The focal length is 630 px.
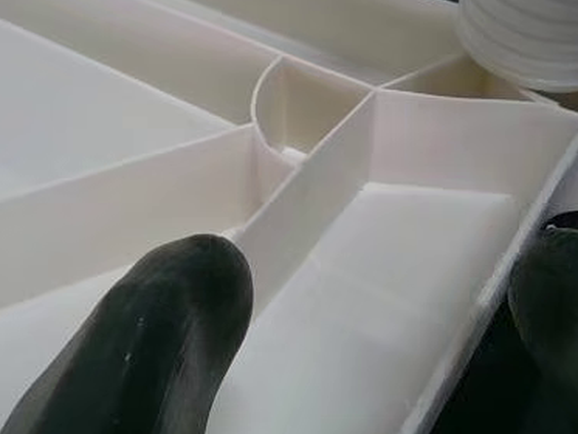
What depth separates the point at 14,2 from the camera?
23.5cm

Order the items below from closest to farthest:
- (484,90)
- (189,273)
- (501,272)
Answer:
(189,273) < (501,272) < (484,90)

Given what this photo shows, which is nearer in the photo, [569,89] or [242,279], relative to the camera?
[242,279]

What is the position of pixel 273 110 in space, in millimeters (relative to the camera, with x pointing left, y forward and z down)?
(4, 180, -30)

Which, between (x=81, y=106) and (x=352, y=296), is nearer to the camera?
(x=352, y=296)

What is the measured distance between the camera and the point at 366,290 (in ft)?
0.508

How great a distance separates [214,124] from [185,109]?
0.042 feet

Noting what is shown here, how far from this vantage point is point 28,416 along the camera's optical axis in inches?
2.44

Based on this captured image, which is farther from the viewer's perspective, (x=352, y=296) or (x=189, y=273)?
(x=352, y=296)

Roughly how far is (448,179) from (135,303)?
12.2cm

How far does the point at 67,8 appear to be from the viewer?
22.0 cm

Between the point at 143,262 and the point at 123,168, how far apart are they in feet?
0.215

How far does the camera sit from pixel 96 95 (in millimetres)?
213

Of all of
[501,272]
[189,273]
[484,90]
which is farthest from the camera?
[484,90]

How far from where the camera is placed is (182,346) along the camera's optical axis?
2.79 inches

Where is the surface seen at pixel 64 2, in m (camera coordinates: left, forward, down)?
(0.076, 0.219, -0.073)

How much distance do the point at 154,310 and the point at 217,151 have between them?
9.1 centimetres

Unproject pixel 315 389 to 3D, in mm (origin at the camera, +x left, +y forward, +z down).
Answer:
(-6, 135, 38)

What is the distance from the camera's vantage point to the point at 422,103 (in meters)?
0.164

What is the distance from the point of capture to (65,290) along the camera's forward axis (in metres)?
0.153

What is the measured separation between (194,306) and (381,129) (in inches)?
4.20

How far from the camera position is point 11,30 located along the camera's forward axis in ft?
0.794
